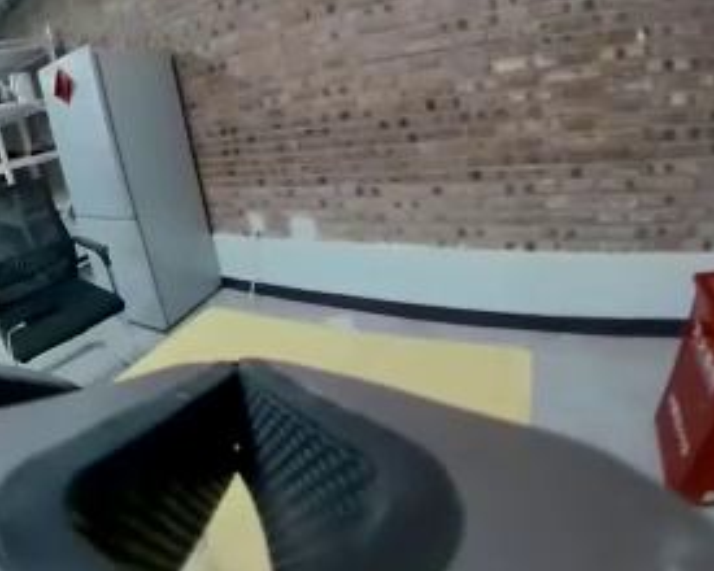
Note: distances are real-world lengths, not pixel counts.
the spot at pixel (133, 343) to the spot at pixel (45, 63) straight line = 8 feet.
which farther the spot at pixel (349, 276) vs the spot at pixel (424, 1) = The spot at pixel (349, 276).
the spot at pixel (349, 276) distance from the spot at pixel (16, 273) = 5 feet.
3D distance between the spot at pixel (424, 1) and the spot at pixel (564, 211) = 3 feet.
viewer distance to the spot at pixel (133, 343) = 6 feet.
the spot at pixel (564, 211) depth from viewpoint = 5 feet.
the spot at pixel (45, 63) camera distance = 7 feet.
